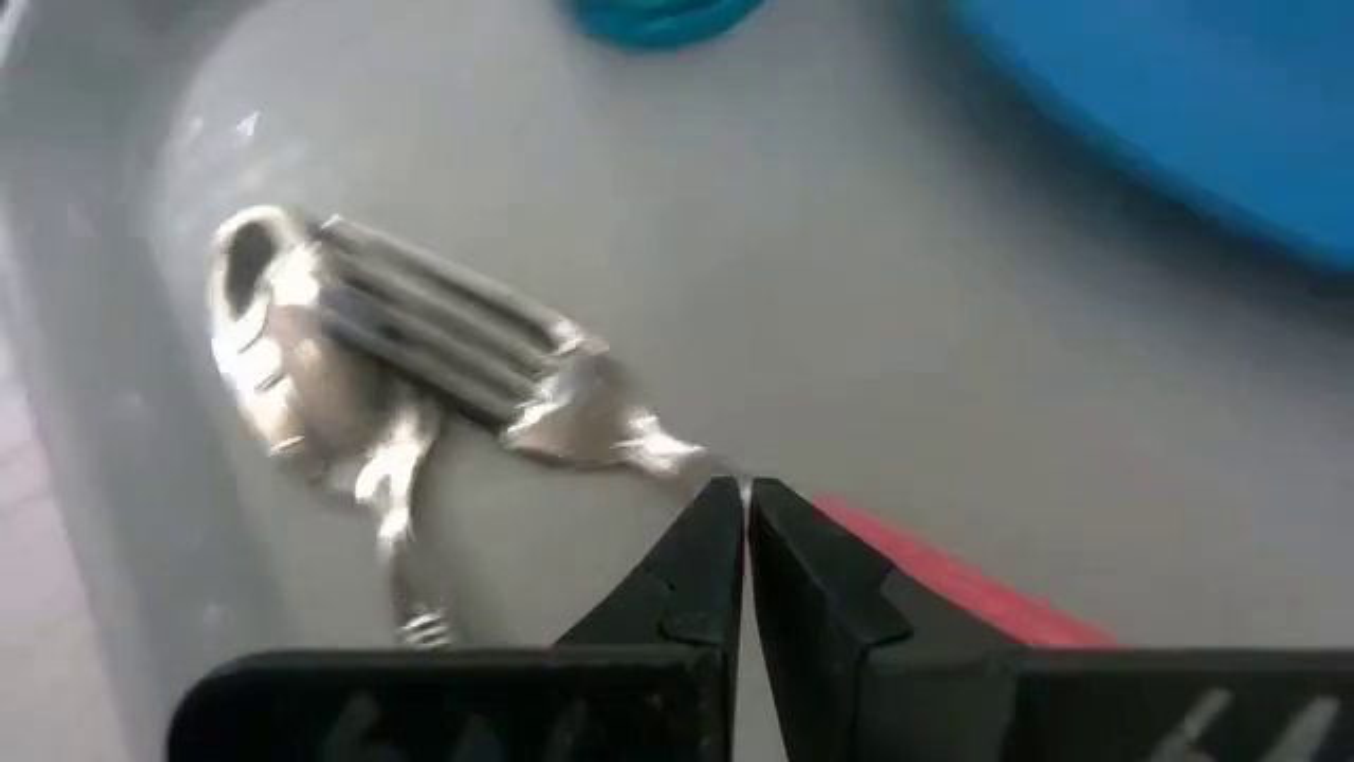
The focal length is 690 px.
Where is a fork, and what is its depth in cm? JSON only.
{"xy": [529, 371], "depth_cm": 13.4}
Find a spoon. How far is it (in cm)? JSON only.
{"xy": [345, 424], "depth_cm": 13.5}
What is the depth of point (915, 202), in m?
0.129
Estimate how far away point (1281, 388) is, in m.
0.111
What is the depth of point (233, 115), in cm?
16.9
